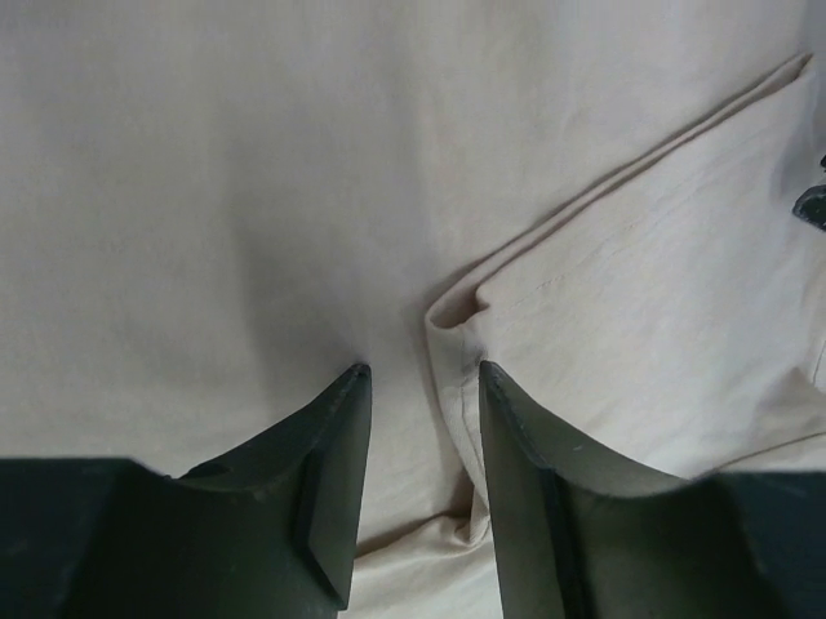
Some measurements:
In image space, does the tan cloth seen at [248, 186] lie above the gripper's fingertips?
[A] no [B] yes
B
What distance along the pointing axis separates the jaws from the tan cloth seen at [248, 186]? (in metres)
0.015 meters
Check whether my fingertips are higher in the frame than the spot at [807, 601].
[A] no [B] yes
B
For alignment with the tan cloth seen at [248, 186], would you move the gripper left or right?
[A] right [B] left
B
